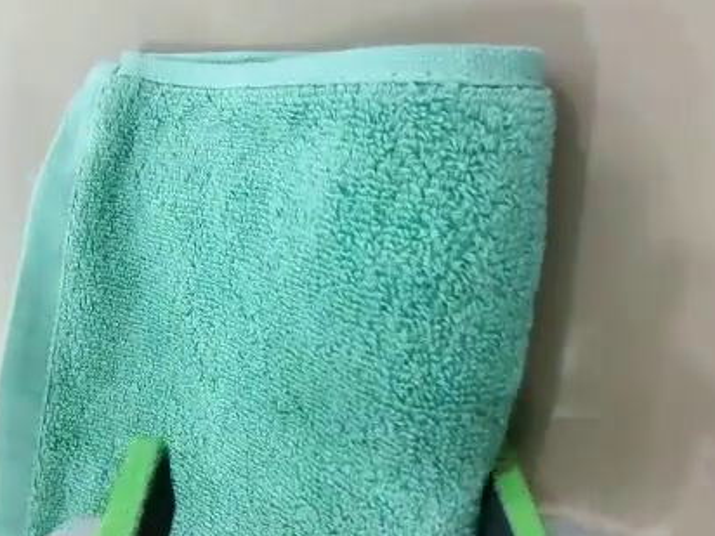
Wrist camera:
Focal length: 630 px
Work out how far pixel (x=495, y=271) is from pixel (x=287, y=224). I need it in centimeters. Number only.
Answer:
4.9
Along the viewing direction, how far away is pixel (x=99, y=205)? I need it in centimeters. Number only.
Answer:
17.6
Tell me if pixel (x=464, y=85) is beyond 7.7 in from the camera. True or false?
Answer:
False.
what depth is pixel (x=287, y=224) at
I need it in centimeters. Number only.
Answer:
14.1
